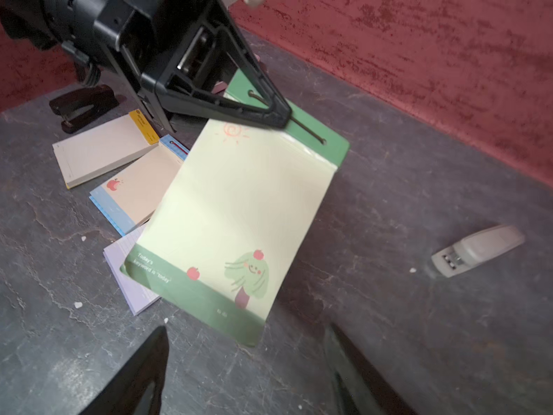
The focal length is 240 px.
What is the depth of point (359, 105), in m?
0.468
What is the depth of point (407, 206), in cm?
34.6
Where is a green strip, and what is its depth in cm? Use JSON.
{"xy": [145, 266], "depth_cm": 13.7}
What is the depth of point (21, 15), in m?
0.142
